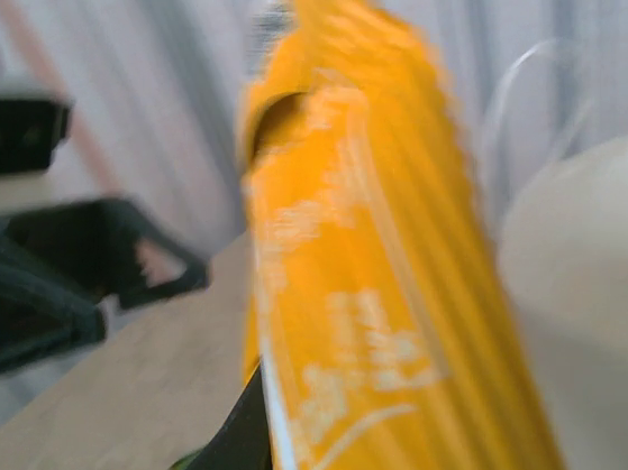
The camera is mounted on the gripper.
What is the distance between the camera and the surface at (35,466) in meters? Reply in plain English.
Looks like 0.567 metres.

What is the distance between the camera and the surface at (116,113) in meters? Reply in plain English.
Looks like 0.774 metres.

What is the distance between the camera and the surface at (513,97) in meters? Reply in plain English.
Looks like 0.522 metres.

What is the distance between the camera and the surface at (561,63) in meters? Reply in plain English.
Looks like 0.471 metres.

